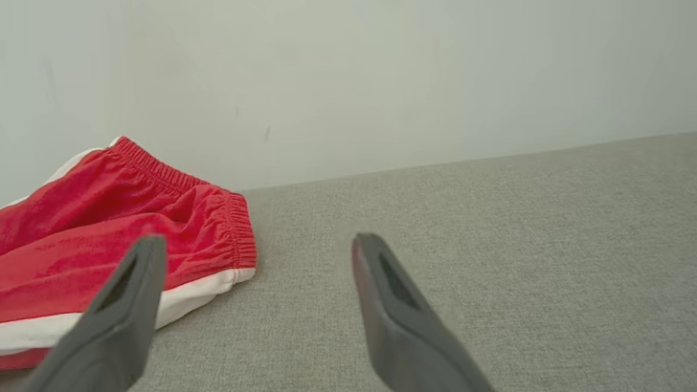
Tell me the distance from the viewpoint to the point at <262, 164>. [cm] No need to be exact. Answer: The camera sees the point at <262, 164> at a depth of 60 centimetres.
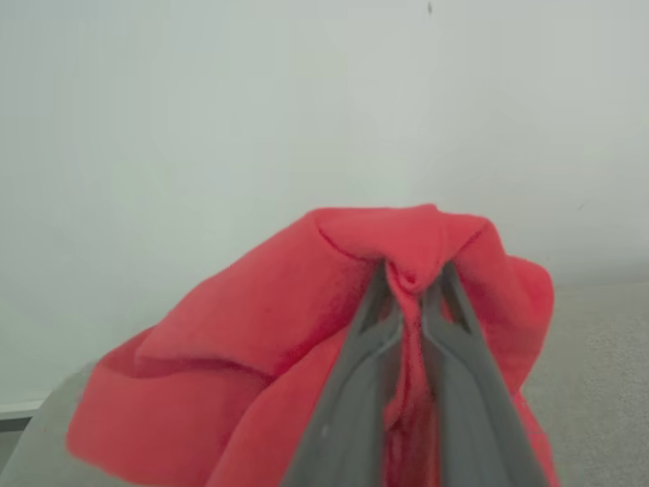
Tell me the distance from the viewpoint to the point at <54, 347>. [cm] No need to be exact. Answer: The camera sees the point at <54, 347> at a depth of 64 centimetres.
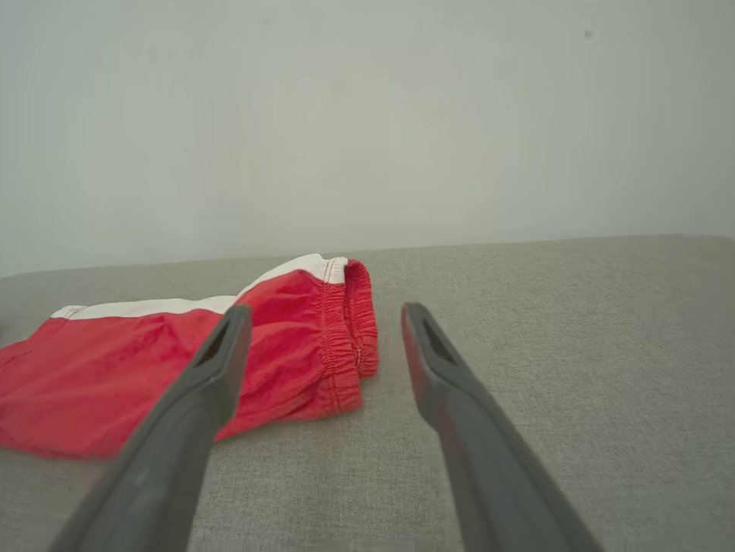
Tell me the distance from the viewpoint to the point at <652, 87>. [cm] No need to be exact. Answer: The camera sees the point at <652, 87> at a depth of 49 centimetres.
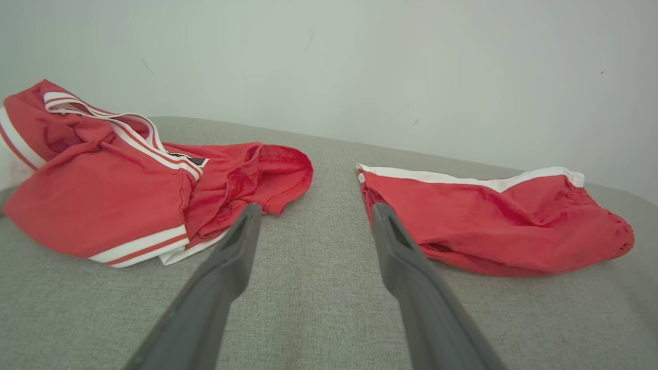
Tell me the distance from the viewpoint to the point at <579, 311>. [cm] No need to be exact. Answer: The camera sees the point at <579, 311> at a depth of 25 centimetres.
